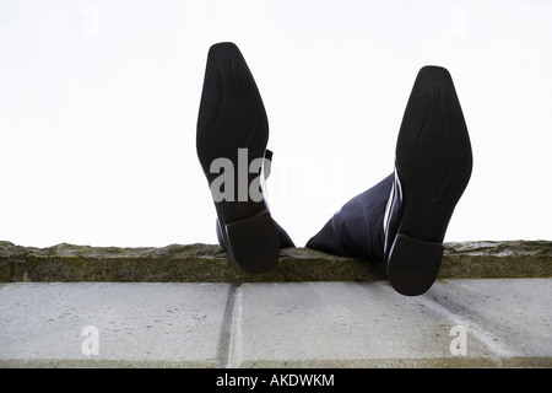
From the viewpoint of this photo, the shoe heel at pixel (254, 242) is 106 cm away.
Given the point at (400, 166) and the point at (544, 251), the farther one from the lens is the point at (544, 251).
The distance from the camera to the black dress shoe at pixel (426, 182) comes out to 101 cm.
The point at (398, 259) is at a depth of 103 cm.
